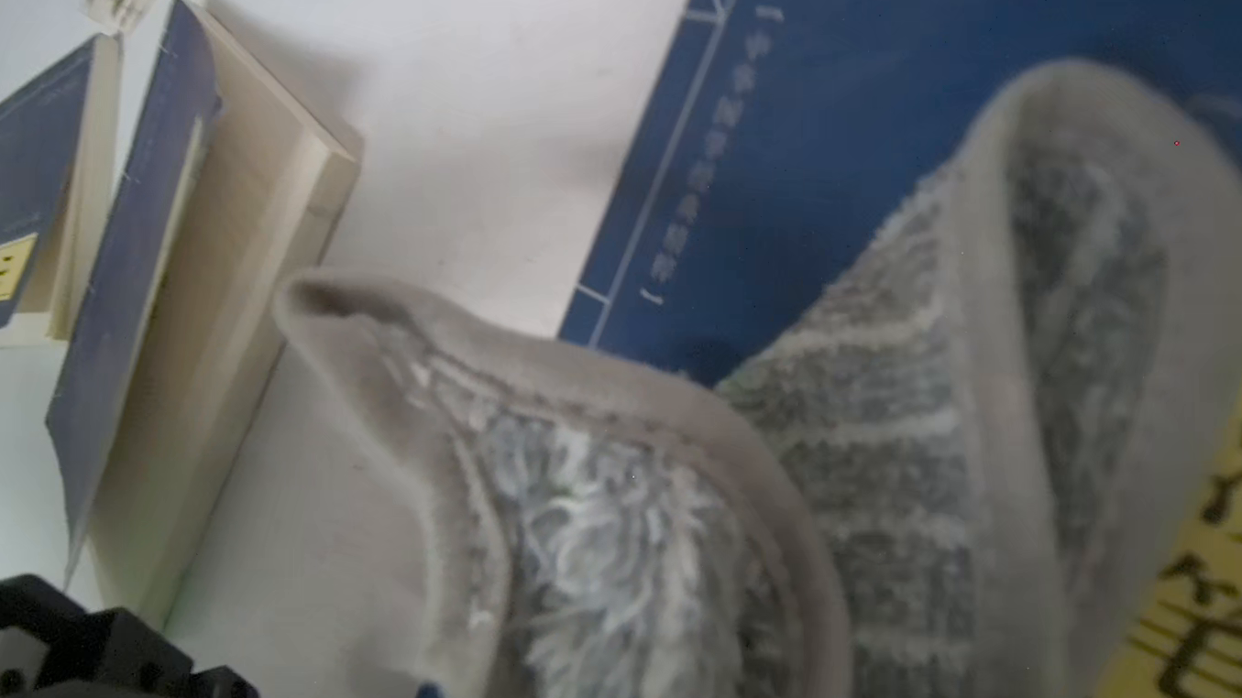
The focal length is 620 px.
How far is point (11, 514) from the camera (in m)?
0.313
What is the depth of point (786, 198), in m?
0.102
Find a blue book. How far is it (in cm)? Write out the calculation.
Pixel: (179, 113)
Endpoints: (63, 490), (204, 31)
Apparent size = √((204 − 63)² + (490 − 31)²) = 480 px
Actual size ≈ 16.0 cm
Depth = focal length × actual size ÷ apparent size = 620 × 16.0 ÷ 480 = 20.7 cm
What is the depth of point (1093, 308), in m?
0.074
